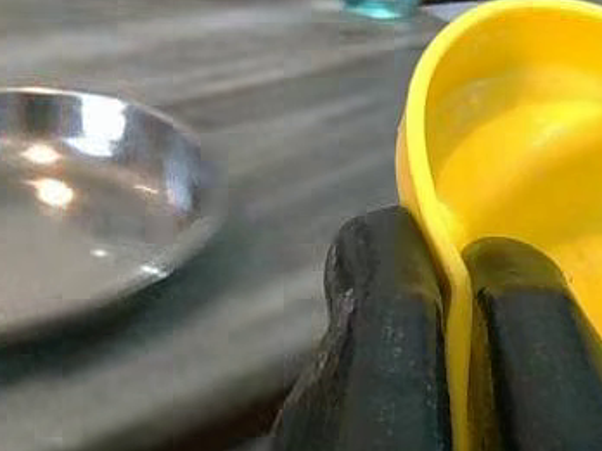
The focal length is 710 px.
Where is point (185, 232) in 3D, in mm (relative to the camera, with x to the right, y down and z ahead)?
(-42, 2, 265)

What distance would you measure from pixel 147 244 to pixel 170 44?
0.229m

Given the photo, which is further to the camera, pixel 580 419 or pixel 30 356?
pixel 30 356

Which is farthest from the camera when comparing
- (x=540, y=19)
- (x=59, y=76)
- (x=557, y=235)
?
(x=59, y=76)

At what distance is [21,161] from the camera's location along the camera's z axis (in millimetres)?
317

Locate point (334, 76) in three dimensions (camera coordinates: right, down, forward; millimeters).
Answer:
(23, -98, 459)

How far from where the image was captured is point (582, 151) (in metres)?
0.127

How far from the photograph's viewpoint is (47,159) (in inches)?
12.61

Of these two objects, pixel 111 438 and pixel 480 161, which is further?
pixel 111 438

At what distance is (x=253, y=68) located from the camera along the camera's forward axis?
1.494ft

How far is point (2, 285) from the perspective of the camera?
264 mm

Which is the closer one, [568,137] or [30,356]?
[568,137]

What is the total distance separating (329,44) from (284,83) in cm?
8.8

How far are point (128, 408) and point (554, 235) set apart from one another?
0.490 feet

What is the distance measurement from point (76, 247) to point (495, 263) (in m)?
0.229

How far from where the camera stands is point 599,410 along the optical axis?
59mm

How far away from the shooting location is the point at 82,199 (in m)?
0.306

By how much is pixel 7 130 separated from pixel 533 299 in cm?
29.8

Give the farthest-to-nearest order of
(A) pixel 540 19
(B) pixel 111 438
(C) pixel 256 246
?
(C) pixel 256 246 > (B) pixel 111 438 > (A) pixel 540 19

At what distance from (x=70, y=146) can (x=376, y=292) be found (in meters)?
0.278

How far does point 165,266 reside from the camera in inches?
9.77

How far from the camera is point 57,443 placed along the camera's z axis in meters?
0.216

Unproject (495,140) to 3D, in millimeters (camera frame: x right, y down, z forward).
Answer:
(37, -16, 128)
